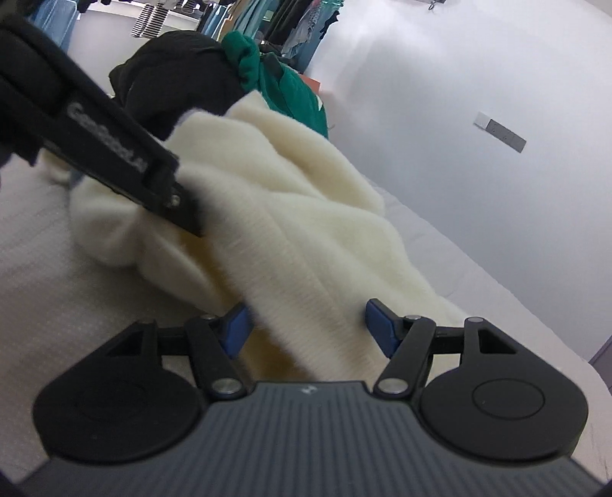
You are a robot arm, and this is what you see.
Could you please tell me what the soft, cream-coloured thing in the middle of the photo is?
It is a fluffy piece of fabric, such as a garment or a blanket.
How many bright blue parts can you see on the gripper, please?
Two blue parts.
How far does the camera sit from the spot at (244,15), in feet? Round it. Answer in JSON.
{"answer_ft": 4}
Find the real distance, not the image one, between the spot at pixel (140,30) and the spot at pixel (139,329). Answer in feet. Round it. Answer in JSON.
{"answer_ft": 7}
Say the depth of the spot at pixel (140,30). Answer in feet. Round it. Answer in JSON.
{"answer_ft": 4}
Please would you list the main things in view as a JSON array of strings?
["robot gripper", "fluffy cream fabric", "black fabric", "green fabric", "hanging clothes", "pale textured cover", "white wall"]
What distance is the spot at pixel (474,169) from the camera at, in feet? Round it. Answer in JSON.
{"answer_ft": 5}
